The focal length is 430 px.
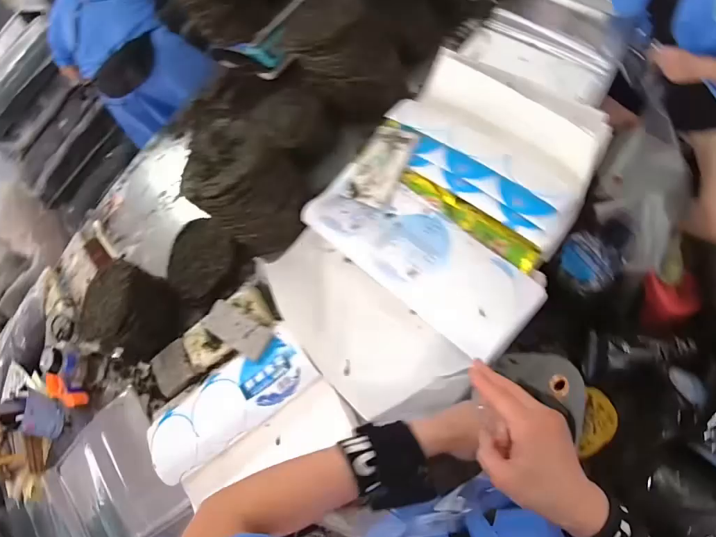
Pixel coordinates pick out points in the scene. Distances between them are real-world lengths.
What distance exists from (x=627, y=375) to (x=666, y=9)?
3.228ft

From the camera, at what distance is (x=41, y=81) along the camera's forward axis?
1.420m

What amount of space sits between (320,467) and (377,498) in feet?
0.275

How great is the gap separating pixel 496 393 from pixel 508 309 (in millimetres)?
364

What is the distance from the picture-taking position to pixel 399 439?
376 mm

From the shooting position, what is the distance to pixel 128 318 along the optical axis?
0.837 metres

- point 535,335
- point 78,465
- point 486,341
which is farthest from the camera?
point 535,335

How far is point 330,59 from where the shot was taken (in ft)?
2.674

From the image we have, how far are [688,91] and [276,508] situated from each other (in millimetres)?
1373

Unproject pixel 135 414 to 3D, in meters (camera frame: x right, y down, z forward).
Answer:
(-0.535, 0.364, 0.895)

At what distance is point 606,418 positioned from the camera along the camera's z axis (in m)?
1.028

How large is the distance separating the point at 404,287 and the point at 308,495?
1.547 ft

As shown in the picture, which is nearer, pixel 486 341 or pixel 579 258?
pixel 486 341

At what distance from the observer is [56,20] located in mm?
1089

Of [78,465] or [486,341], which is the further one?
[78,465]

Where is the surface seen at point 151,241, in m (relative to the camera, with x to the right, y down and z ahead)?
(-0.604, -0.079, 1.146)

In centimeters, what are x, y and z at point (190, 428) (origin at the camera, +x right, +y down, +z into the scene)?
(-33.6, 33.1, 78.1)

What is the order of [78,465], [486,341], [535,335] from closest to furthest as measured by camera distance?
[486,341] < [78,465] < [535,335]

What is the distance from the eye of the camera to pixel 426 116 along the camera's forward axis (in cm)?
86.5

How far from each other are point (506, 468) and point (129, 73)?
4.717ft

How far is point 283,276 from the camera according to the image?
87.3 centimetres

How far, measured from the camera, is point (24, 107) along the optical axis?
1.410 metres
